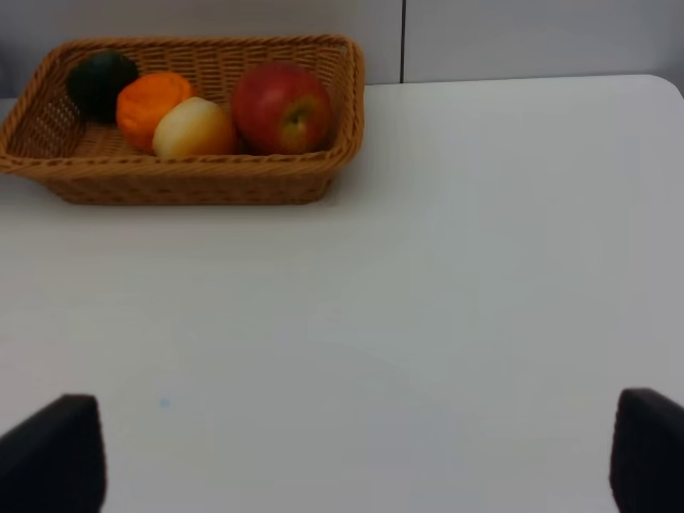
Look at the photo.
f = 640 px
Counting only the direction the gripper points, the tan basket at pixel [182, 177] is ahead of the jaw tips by forty centimetres.
